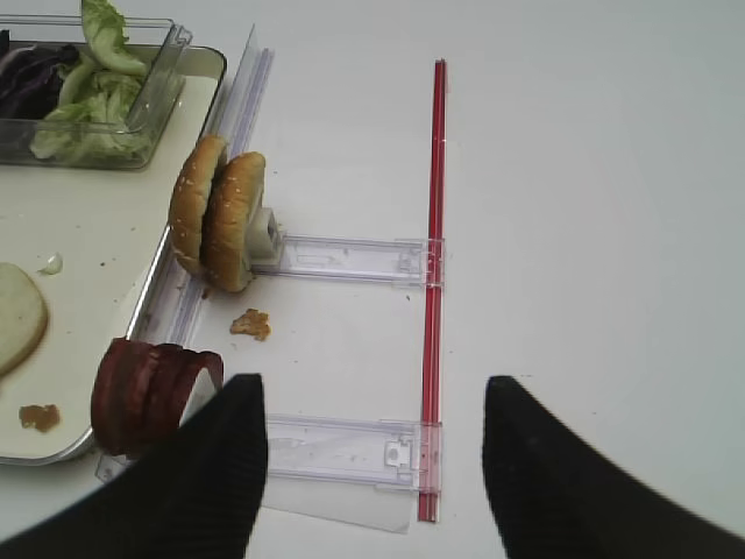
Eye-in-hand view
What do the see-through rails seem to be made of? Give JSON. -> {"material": "clear plastic"}
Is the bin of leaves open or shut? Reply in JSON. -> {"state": "open"}
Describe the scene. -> A white surface holds clear plastic rails, a long red strip, a bun standing on its side and a dark red item in slices. On the left is a pale tray with a clear bin of leafy greens, and there are brown scraps lying about. Two dark, blurred gripper fingers show at the bottom.
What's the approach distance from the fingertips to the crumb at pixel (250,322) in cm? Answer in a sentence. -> The crumb at pixel (250,322) lies ahead of the gripper tips, along the gripper axis, by 23.5 cm.
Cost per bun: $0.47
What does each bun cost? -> Each bun costs $0.47.
